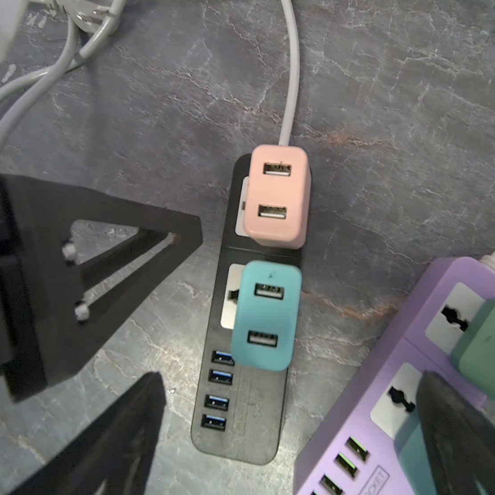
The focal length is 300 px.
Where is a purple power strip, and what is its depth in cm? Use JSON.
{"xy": [363, 418], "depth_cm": 15.7}
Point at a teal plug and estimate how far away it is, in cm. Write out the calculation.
Pixel: (271, 283)
Endpoints: (235, 311), (296, 319)
Size in the image = sqrt((296 - 235)**2 + (319 - 311)**2) = 62 px
Real size ~ 2.6 cm
Depth = focal length * real size / size in the image = 300 * 2.6 / 62 = 12.6 cm
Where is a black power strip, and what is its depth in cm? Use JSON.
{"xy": [236, 423], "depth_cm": 16.3}
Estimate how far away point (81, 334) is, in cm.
10.9
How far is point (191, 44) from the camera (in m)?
0.237
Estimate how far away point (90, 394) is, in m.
0.202
